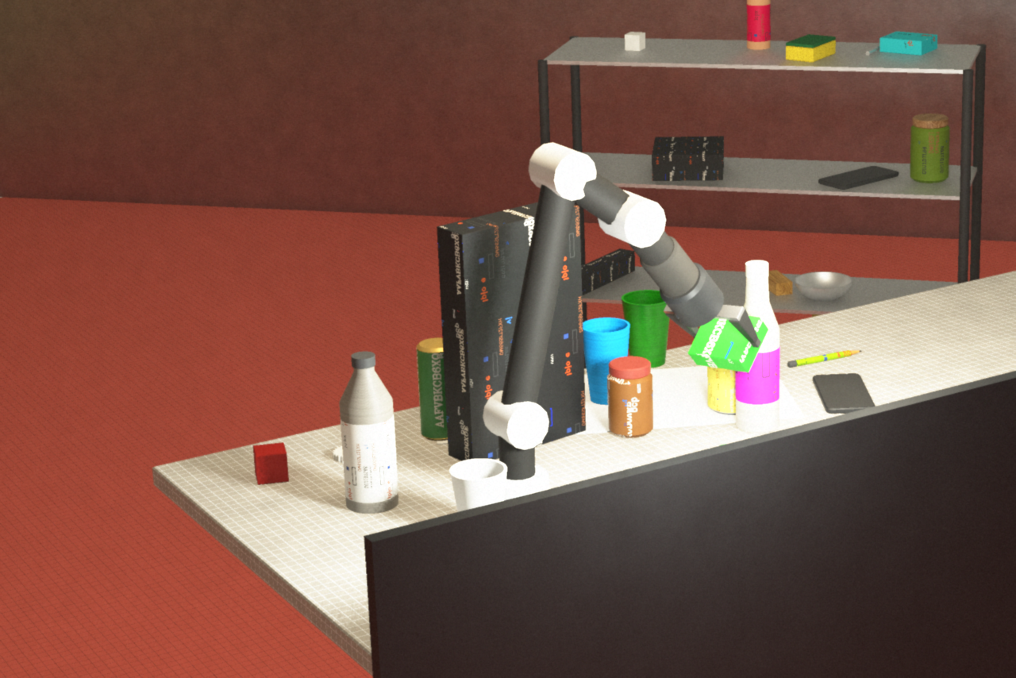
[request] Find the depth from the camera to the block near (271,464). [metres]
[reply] 2.97
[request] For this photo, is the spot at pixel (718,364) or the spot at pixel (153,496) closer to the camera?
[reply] spot at pixel (718,364)
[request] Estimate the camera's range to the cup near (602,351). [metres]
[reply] 3.17
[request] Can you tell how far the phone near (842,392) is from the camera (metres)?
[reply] 3.20
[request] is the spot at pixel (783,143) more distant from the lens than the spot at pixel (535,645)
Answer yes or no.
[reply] yes
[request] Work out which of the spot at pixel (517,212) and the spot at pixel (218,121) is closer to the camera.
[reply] spot at pixel (517,212)
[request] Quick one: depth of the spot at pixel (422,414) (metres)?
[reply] 3.10
